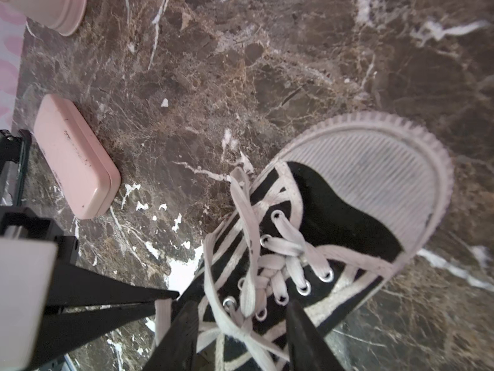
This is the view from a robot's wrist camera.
max dimension of the pink case (inches)	6.5
estimated width of the pink case (inches)	2.9
the shoe compared to the pink case, nearer	shoe
